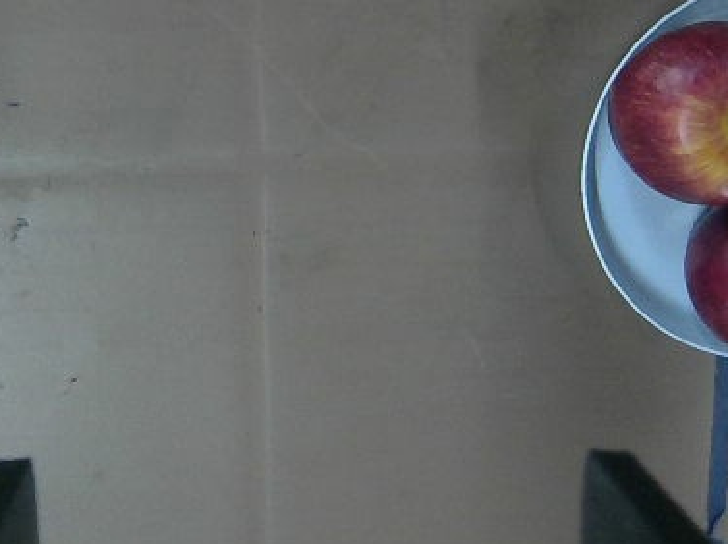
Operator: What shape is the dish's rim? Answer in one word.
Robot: Round
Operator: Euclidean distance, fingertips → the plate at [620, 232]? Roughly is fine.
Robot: 319 mm
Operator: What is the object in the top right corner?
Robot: It is a red apple with a yellow patch.
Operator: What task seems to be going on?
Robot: Possibly picking or placing fruit
